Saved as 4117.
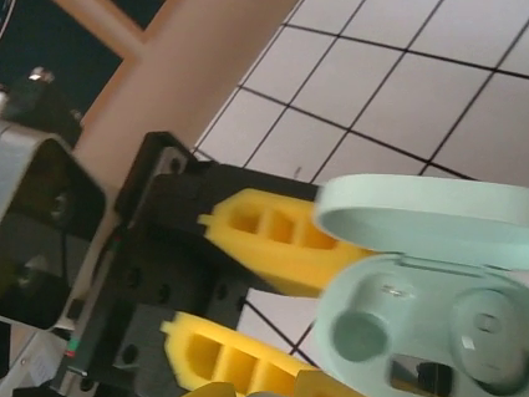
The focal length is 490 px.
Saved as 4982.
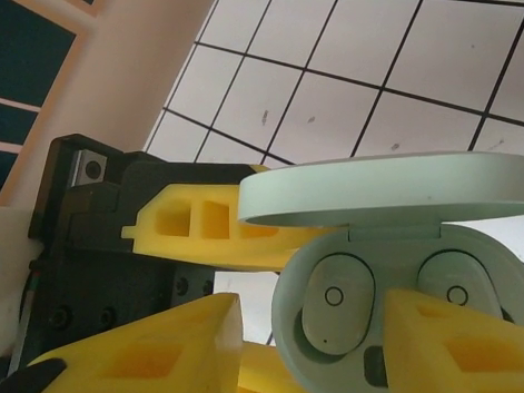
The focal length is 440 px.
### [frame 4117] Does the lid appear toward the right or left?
right

